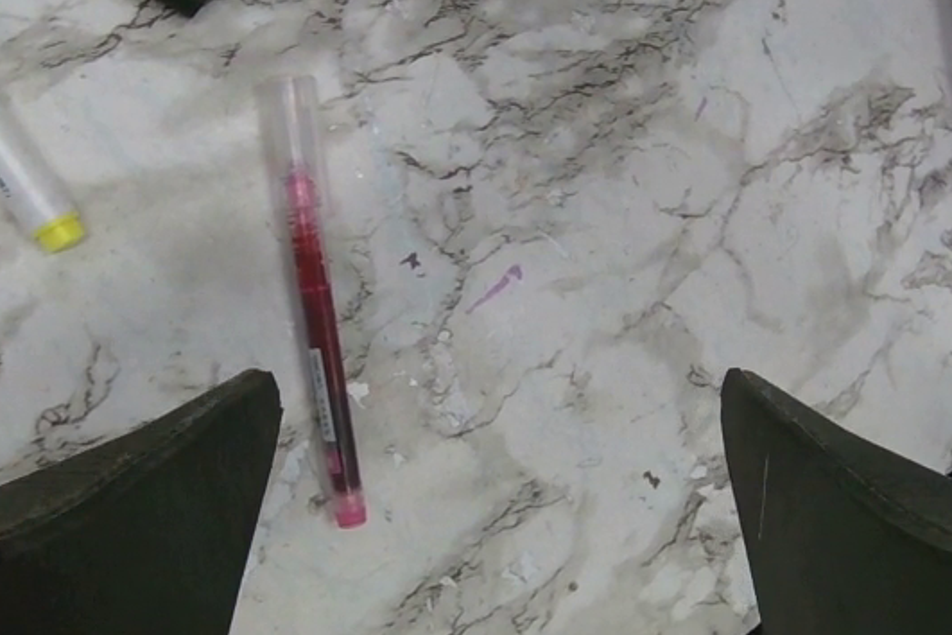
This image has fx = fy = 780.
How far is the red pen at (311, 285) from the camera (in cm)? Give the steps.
Physical size ≈ 14.0 cm
Opposite edges: (287, 78), (340, 525)
Apparent size = √((340 − 287)² + (525 − 78)²) = 450 px
Distance = focal length × physical size / apparent size = 780 × 14.0 / 450 = 24.3 cm
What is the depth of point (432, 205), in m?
0.27
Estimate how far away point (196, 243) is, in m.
0.23
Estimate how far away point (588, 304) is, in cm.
30.0
